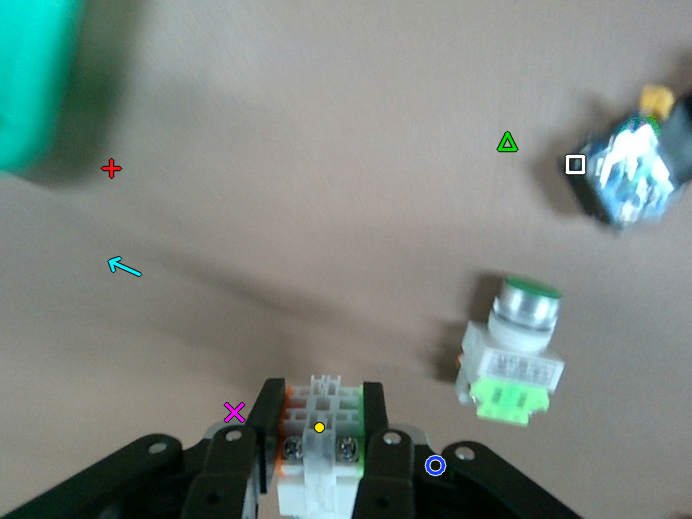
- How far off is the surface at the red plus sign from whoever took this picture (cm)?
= 18.9
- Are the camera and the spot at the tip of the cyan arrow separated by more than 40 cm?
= No.
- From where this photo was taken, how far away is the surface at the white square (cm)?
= 16.9
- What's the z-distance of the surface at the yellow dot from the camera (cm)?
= 13.9
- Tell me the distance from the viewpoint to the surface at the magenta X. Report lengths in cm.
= 22.5
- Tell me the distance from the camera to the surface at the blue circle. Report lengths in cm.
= 11.3
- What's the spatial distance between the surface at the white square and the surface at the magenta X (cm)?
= 20.3
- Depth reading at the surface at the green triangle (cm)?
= 18.4
